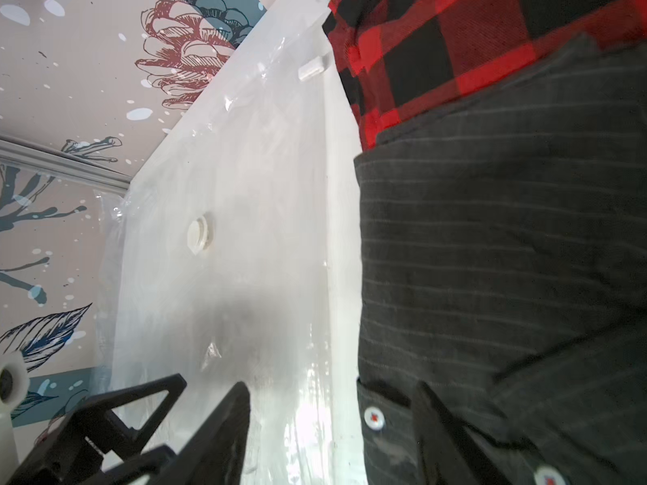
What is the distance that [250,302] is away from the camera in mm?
314

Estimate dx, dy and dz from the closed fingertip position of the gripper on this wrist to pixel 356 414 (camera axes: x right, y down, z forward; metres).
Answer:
(0.024, 0.072, 0.113)

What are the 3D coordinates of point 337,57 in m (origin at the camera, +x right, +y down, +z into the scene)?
(0.013, -0.166, 0.261)

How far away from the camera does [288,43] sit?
34.0 centimetres

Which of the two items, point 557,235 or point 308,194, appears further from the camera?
point 308,194

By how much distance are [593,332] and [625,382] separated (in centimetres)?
1.9

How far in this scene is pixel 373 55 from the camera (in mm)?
197

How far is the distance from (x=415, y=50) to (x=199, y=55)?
47.6cm

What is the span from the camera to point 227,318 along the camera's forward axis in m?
0.34

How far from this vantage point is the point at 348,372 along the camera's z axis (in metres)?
0.22

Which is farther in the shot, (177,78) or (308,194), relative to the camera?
(177,78)

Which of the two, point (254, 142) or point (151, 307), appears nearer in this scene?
point (254, 142)

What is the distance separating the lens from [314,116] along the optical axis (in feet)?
0.94

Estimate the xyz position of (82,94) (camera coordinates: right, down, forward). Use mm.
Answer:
(-481, -276, 544)

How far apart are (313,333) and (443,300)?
5.14 inches

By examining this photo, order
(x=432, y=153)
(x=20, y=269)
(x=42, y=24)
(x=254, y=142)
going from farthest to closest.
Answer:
(x=20, y=269)
(x=42, y=24)
(x=254, y=142)
(x=432, y=153)

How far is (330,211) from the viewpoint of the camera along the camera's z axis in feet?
0.83

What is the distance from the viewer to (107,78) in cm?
52.0

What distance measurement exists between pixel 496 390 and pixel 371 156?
139 mm

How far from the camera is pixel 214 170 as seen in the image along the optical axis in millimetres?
421

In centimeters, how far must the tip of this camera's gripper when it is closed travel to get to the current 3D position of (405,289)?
8.6

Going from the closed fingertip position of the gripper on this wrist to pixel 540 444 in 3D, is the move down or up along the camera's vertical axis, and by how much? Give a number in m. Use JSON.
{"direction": "down", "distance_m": 0.036}

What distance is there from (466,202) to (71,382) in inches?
33.87

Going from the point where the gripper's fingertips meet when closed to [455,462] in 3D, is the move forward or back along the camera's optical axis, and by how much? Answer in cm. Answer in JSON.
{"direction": "back", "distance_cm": 3.2}

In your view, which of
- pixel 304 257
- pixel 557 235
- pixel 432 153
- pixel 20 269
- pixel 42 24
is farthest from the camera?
pixel 20 269

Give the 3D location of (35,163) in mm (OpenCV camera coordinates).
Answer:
(-679, -175, 645)

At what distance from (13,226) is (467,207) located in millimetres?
895
